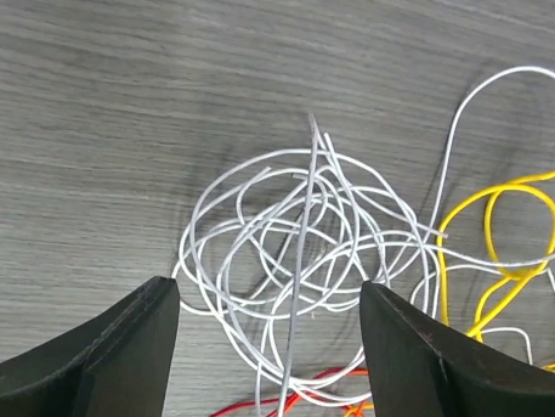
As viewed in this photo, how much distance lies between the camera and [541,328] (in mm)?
285

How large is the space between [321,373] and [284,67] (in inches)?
6.11

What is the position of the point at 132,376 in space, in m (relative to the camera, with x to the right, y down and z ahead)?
(-0.031, 0.035, 0.099)

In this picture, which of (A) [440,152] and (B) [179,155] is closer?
(B) [179,155]

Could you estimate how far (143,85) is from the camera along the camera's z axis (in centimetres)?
19.1

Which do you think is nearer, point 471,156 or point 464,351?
point 464,351

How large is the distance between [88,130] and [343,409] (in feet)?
0.636

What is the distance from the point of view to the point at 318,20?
0.203 meters

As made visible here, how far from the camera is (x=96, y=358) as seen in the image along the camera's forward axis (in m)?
0.082

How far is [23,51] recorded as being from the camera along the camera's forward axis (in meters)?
0.177

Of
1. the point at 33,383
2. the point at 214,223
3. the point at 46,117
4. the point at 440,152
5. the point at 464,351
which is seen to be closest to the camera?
the point at 33,383

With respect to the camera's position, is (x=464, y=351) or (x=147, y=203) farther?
(x=147, y=203)

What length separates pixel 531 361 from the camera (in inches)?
11.32

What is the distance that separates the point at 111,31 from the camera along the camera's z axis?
0.599ft

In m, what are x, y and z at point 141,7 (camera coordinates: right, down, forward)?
(-0.052, -0.076, 0.184)

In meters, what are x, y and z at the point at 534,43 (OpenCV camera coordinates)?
(0.125, -0.080, 0.233)

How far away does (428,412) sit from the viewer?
0.081 m

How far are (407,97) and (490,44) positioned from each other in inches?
1.88

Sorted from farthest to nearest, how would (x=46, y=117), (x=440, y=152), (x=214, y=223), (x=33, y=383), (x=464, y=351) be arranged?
(x=440, y=152), (x=214, y=223), (x=46, y=117), (x=464, y=351), (x=33, y=383)

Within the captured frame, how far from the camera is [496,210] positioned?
0.829 ft

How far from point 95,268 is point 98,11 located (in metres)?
0.102

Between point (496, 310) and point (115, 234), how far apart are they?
0.627ft

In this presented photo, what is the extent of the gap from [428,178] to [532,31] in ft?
0.279
